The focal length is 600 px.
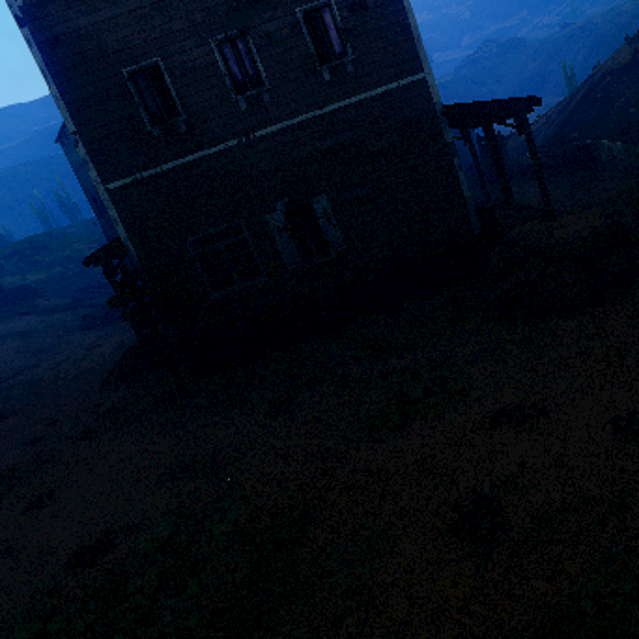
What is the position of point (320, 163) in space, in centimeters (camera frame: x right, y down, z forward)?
(11, -368, 1416)

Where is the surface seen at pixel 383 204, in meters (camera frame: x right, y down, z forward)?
(1.63, -2.80, 14.34)

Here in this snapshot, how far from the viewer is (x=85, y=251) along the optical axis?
202 feet

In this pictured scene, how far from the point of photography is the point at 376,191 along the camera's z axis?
14287 mm

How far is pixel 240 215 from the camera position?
47.7 ft

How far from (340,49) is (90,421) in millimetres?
10903

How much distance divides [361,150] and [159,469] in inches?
323

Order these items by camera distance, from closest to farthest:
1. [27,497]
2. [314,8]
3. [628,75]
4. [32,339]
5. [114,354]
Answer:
[27,497] < [314,8] < [114,354] < [628,75] < [32,339]

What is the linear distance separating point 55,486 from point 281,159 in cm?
827

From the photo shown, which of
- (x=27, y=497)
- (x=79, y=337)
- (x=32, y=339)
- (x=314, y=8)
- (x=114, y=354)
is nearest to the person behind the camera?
(x=27, y=497)

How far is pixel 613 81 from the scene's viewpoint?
88.6 ft

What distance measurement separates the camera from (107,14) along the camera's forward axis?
44.5 ft

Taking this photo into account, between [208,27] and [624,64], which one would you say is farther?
[624,64]

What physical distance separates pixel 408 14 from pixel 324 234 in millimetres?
5332

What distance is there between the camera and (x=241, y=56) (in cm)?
2109

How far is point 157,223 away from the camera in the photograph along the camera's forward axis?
14628 mm

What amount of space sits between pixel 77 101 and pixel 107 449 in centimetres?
755

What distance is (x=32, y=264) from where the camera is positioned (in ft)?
200

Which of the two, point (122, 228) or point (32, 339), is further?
point (32, 339)

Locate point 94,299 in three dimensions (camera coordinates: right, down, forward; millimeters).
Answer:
(-16332, -1549, 47886)

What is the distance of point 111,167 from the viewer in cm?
1437

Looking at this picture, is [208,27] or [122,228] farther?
[122,228]

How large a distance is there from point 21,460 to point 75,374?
8721 mm
